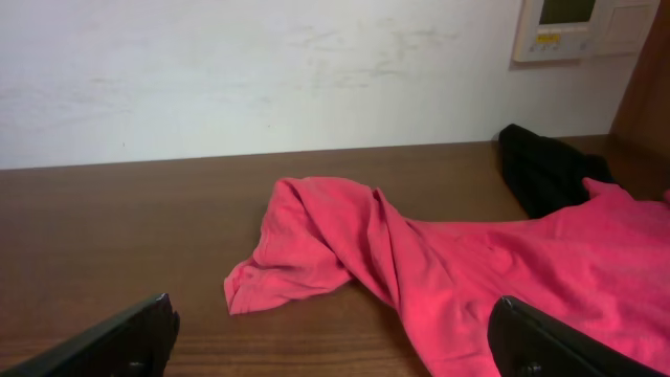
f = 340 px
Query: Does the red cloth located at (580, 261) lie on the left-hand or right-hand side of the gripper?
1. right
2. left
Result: 1
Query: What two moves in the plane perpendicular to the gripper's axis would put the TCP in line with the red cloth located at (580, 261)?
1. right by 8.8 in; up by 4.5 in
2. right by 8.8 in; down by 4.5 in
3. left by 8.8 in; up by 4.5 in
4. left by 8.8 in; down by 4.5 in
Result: 2
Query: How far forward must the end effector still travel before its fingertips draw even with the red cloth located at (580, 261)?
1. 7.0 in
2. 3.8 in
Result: 1
